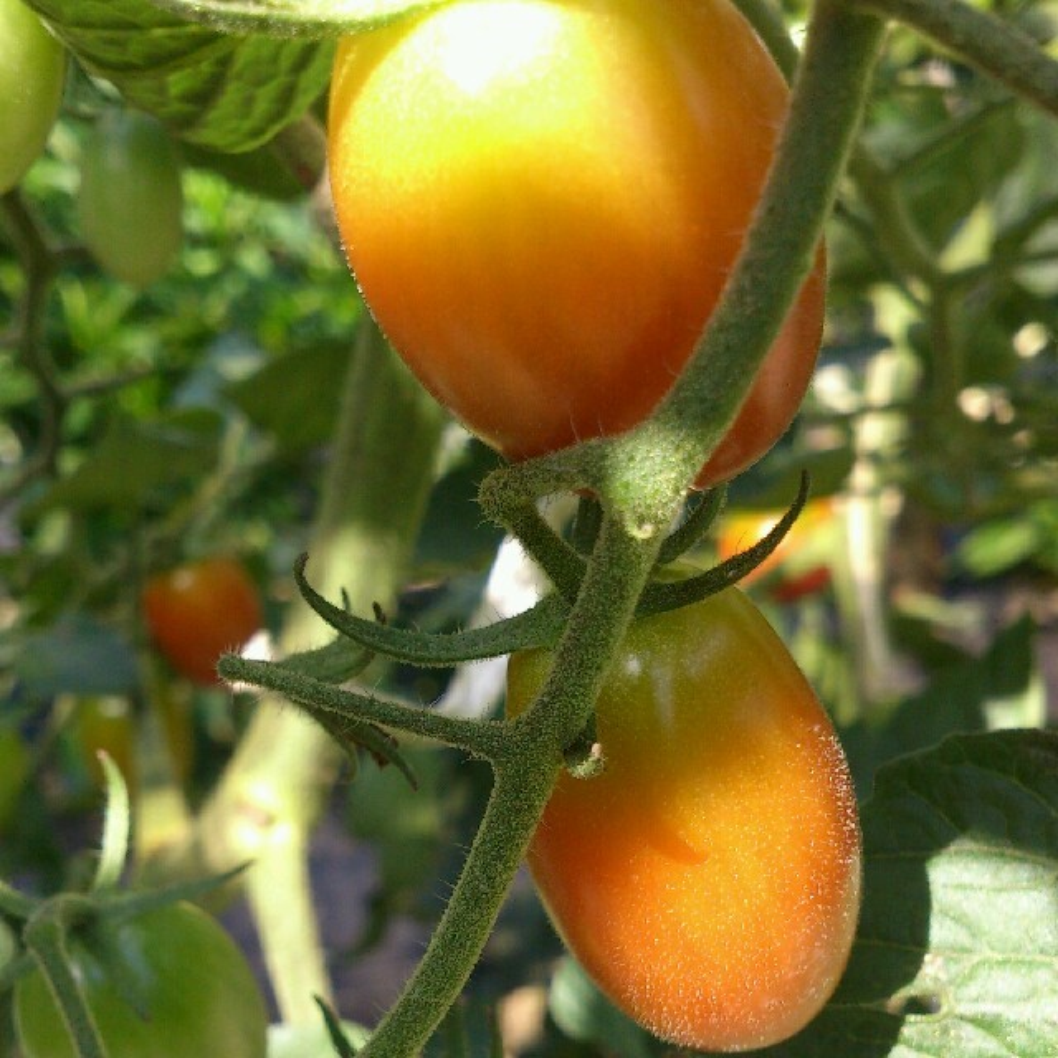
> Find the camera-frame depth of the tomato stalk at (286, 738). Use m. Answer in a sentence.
The tomato stalk at (286, 738) sits about 0.352 m away.
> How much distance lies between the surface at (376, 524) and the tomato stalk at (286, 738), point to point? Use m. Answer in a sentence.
It comes to 0.041 m.
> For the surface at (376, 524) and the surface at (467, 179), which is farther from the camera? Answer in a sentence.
The more distant is the surface at (376, 524).
